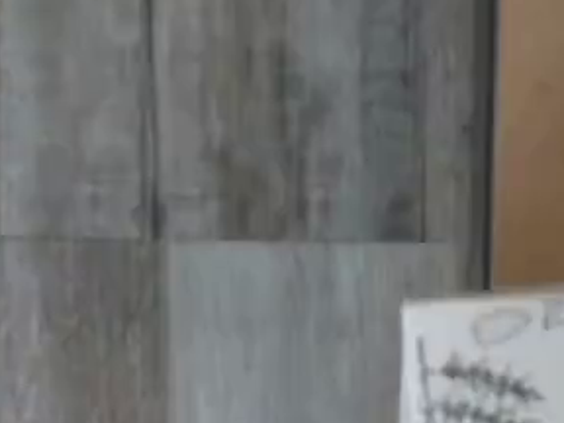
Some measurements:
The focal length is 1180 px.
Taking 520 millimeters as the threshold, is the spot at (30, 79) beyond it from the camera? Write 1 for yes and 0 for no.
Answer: 0
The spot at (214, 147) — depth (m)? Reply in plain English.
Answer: From where the picture was taken, the spot at (214, 147) is about 0.380 meters away.
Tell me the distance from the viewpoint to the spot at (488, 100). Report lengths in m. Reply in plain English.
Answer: Along the camera's viewing axis, the spot at (488, 100) is 0.370 meters out.
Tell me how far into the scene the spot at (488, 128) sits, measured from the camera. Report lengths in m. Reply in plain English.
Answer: The distance from the camera to the spot at (488, 128) is 0.369 meters.
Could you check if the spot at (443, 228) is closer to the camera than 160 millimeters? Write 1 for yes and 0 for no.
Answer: 0
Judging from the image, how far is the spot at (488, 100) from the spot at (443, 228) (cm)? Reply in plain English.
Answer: A string stretched from the spot at (488, 100) to the spot at (443, 228) would measure 4.2 centimeters.
